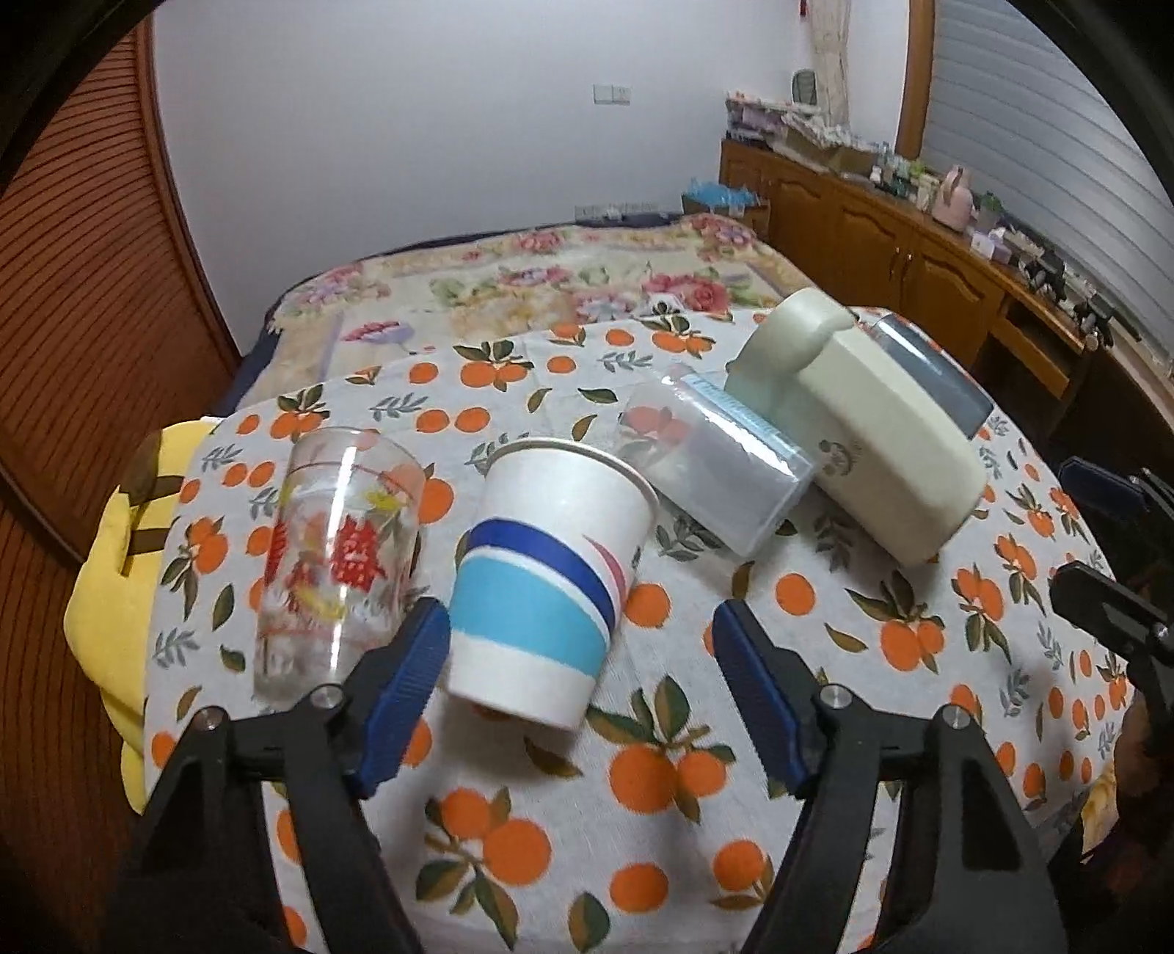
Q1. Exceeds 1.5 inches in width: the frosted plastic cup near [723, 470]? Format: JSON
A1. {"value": true}

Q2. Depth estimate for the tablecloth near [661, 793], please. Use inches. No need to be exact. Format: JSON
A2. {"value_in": 5}

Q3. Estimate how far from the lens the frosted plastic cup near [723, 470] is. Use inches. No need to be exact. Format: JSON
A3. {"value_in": 7}

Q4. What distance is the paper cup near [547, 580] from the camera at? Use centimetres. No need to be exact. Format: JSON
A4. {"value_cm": 13}

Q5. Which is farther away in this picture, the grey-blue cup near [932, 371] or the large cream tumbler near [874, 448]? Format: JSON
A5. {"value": "grey-blue cup"}

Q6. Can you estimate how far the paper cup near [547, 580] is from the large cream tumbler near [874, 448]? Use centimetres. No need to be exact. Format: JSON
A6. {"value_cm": 15}

